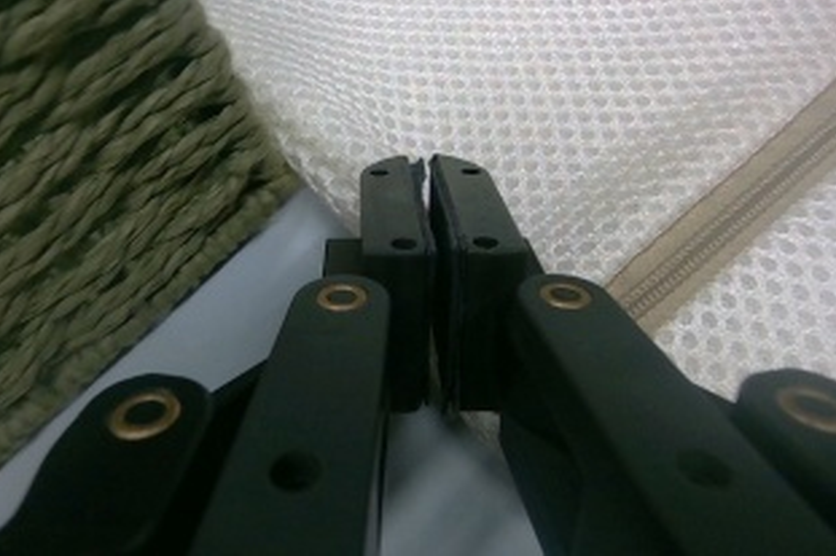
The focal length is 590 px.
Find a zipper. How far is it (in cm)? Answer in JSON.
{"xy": [783, 141], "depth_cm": 11.6}
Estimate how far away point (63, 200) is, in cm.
8.2
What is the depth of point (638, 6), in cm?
13.3
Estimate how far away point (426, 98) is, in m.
0.127
